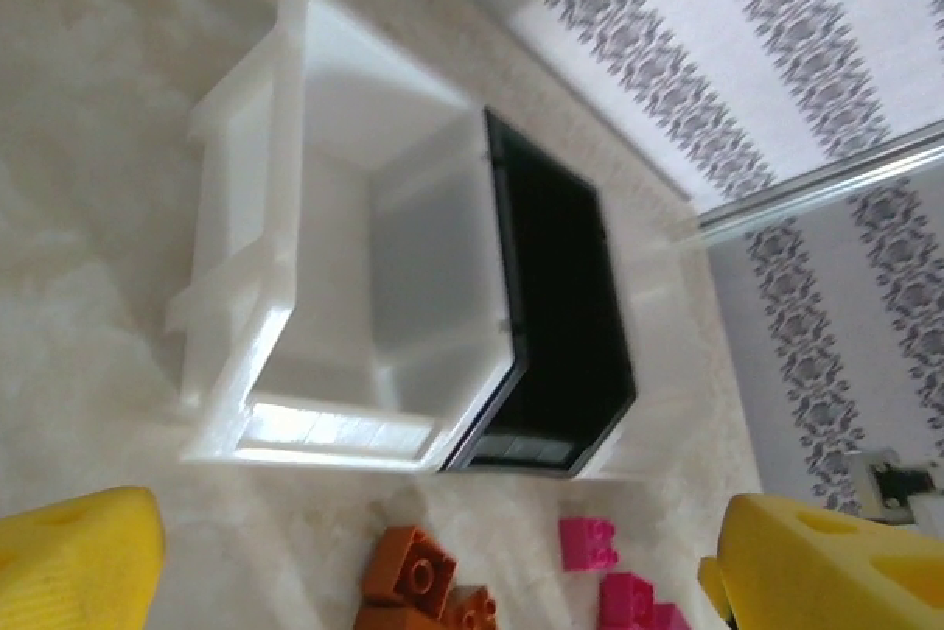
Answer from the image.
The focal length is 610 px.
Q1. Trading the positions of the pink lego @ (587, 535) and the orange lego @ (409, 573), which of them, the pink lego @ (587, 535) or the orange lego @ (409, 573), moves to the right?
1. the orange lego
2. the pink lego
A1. 1. the orange lego

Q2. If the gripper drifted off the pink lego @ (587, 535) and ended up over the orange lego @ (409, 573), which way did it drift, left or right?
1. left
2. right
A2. 1. left

